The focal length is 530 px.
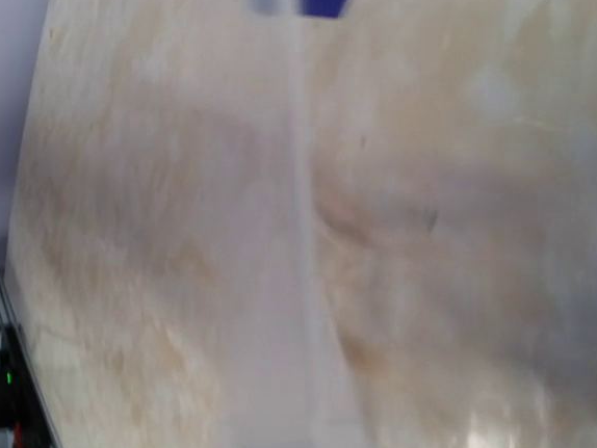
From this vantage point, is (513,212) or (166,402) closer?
(513,212)

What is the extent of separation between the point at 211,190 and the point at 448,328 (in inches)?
5.12

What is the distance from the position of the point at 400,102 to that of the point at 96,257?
0.844 feet

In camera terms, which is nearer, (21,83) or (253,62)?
(253,62)

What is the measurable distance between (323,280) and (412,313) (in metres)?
0.037

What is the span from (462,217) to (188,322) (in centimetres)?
14.8

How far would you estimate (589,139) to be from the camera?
0.111 m

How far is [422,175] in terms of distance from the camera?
0.146 m

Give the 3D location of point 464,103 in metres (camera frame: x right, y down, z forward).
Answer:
(0.044, -0.032, 0.137)

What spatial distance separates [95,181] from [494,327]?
0.299 meters

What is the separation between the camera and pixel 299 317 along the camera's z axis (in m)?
0.182

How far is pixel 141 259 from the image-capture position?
0.933ft

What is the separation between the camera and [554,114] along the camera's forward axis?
0.117 metres

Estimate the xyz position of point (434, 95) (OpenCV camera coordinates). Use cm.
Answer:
(3.8, -3.6, 14.4)

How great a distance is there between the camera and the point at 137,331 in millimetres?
284

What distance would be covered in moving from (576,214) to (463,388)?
0.173 feet

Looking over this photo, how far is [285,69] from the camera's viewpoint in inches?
7.74

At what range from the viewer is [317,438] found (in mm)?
170

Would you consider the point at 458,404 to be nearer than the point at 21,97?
Yes

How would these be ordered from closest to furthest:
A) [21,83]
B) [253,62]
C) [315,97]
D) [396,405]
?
[396,405] < [315,97] < [253,62] < [21,83]

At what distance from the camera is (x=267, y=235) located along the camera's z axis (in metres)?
0.199

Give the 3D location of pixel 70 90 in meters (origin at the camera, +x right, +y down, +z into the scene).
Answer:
(-0.194, -0.114, 0.422)

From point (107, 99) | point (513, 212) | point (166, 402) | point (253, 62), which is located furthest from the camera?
point (107, 99)
